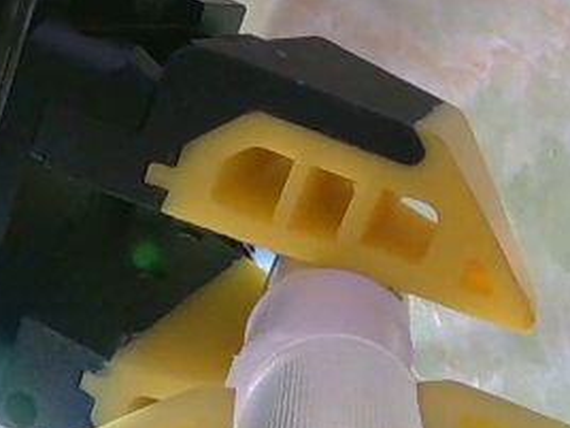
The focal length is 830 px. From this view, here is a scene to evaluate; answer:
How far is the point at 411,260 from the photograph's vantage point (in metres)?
0.128

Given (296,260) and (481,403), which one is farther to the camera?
(296,260)

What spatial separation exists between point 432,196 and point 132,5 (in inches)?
2.39

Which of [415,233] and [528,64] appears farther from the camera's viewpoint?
[528,64]

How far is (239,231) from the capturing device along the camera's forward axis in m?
0.125

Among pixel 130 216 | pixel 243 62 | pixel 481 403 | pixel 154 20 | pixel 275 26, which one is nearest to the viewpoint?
pixel 481 403

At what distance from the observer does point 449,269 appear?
128mm

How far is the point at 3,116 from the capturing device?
124 mm

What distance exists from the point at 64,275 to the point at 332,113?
0.200ft

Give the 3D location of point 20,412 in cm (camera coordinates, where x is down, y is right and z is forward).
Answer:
(3.2, -4.3, 14.2)

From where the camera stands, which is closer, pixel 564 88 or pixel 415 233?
pixel 415 233

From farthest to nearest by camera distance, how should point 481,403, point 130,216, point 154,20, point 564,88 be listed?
point 564,88 > point 130,216 > point 154,20 > point 481,403

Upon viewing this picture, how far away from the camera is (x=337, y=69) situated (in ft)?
0.446

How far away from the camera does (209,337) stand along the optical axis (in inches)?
5.73

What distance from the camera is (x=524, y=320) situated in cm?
13.3

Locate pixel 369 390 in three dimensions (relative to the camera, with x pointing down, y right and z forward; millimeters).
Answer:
(20, 10, 100)

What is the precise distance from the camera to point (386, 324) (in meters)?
0.116

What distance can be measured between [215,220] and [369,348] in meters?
0.031

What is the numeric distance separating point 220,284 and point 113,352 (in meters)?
0.033

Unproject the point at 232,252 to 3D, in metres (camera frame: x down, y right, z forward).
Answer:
(0.008, -0.011, 0.177)

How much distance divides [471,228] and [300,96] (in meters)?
0.033

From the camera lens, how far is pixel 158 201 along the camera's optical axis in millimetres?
123

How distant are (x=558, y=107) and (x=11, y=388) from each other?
21.6cm
